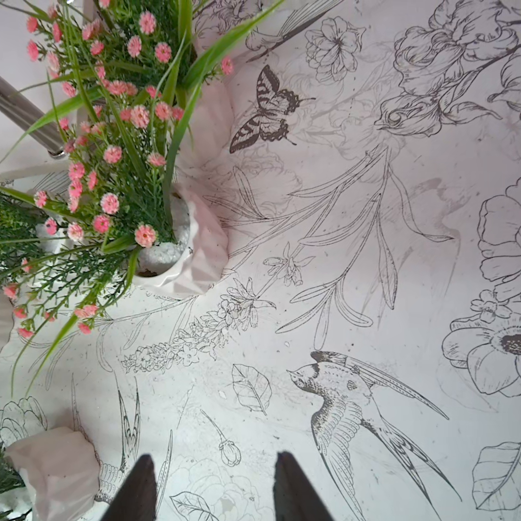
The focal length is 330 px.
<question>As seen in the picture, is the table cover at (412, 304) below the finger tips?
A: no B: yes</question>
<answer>A: no</answer>
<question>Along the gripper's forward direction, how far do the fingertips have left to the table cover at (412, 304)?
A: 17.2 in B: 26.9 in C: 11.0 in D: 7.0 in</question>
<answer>D: 7.0 in</answer>
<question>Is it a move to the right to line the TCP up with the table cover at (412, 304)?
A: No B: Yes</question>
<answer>B: Yes</answer>
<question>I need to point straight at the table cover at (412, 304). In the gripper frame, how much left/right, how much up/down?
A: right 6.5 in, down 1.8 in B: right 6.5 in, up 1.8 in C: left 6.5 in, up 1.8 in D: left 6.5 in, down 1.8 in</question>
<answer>A: right 6.5 in, down 1.8 in</answer>
